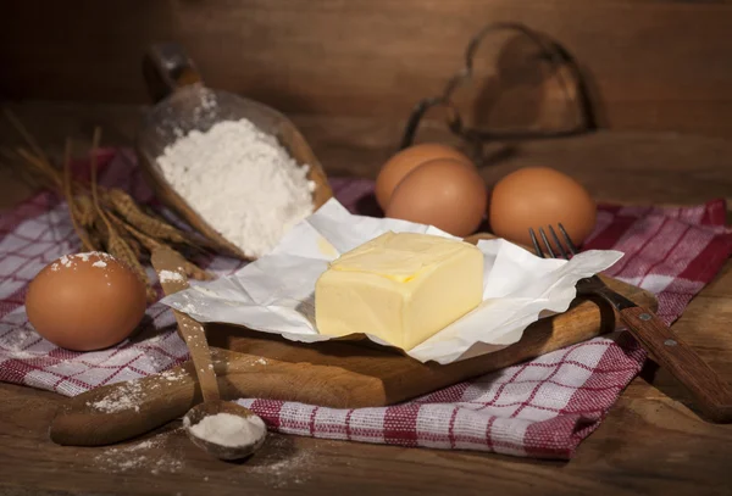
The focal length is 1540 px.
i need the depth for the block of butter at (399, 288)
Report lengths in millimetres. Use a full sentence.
In this image, the depth of the block of butter at (399, 288) is roughly 697 millimetres.
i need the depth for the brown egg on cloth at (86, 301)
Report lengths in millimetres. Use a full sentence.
In this image, the depth of the brown egg on cloth at (86, 301) is roughly 740 millimetres.
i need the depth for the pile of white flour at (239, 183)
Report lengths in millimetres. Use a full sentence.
In this image, the depth of the pile of white flour at (239, 183) is roughly 892 millimetres.
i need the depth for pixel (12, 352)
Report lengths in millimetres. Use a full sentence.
In this image, the depth of pixel (12, 352) is roughly 760 millimetres.
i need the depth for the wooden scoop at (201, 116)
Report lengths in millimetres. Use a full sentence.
In this image, the depth of the wooden scoop at (201, 116) is roughly 975 millimetres.
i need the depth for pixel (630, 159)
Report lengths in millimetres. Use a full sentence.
In this image, the depth of pixel (630, 159) is roughly 1017 millimetres.
